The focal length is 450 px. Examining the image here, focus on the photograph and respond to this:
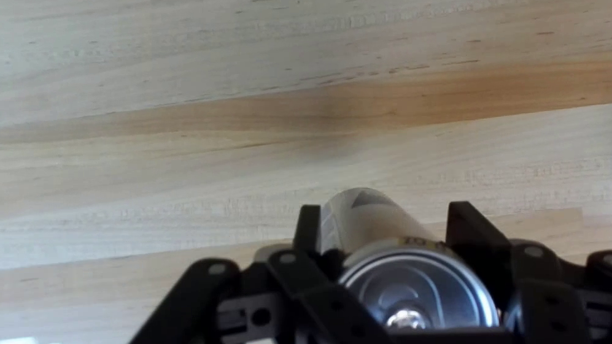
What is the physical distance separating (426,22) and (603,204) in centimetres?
16.7

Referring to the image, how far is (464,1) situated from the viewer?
11.00 inches

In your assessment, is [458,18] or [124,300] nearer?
[458,18]

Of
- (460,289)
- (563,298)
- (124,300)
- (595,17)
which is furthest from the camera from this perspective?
(124,300)

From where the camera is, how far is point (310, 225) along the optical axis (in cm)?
14.7

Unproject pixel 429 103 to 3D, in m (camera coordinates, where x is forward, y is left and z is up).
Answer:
(0.290, -0.079, 0.044)

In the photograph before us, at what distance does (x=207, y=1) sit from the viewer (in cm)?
28.3

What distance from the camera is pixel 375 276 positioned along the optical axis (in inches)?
5.31

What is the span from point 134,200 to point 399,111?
7.34 inches

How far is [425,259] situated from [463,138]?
17.8cm

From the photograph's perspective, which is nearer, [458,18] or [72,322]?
[458,18]

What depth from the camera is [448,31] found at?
283 mm

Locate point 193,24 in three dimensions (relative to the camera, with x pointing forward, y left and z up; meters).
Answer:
(0.286, 0.071, 0.092)

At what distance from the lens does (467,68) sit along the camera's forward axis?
11.25 inches

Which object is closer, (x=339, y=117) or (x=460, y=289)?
(x=460, y=289)

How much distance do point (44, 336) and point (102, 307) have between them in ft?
0.163

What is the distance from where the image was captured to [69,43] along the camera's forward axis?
0.949 feet

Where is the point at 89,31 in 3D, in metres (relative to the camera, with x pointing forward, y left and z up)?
(0.288, 0.137, 0.089)

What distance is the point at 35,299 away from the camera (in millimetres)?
317

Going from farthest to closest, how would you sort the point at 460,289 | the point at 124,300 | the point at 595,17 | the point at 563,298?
the point at 124,300, the point at 595,17, the point at 460,289, the point at 563,298

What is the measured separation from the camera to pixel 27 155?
30.1 cm

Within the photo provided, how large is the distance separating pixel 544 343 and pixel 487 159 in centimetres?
22.8
